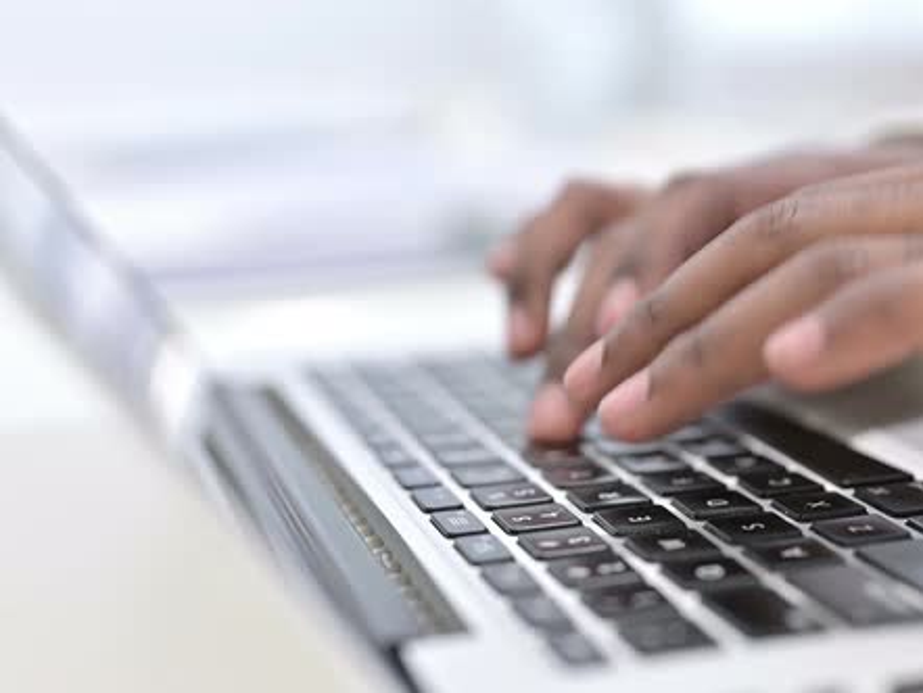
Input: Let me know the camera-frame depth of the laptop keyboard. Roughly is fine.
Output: roughly 60 centimeters
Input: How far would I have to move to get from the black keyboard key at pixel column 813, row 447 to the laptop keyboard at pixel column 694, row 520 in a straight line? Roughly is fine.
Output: roughly 8 centimeters
